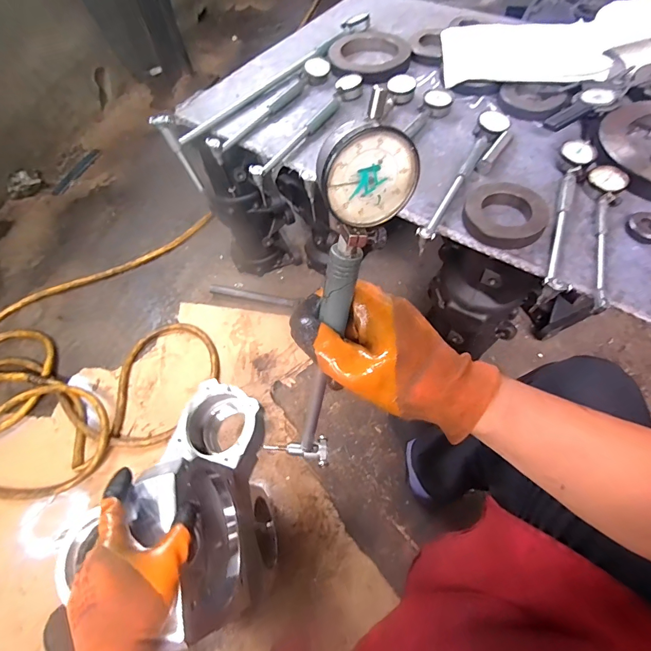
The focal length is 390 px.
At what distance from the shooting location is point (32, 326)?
111.5 centimetres

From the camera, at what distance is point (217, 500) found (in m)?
0.572

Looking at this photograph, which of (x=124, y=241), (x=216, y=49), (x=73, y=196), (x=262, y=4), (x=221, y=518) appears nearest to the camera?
(x=221, y=518)

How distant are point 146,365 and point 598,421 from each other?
3.289ft

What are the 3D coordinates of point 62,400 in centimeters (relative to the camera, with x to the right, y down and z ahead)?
(-65.7, 18.7, 97.6)

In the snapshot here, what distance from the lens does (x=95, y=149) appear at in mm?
1566

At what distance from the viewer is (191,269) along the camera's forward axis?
1220mm

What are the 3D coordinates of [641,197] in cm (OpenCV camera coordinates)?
(48.7, -19.7, 60.1)

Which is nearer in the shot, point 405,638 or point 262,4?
point 405,638

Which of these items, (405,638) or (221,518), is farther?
(221,518)

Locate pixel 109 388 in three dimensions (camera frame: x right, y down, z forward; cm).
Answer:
(-55.6, 16.2, 100.6)

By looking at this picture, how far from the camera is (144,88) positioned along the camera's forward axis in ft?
5.755

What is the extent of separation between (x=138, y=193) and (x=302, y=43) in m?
0.789

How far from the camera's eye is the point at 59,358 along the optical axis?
3.484 feet

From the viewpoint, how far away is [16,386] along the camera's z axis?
103.0cm

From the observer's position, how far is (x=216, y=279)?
1.168m

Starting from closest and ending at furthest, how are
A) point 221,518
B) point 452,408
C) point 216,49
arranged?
point 452,408 → point 221,518 → point 216,49

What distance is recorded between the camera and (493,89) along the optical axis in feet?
2.501

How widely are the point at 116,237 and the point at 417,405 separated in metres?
1.293

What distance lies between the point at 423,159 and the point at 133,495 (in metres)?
0.669

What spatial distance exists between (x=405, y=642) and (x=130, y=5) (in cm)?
208.2

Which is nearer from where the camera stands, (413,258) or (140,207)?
(413,258)

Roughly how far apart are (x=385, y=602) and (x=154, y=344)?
2.670 ft
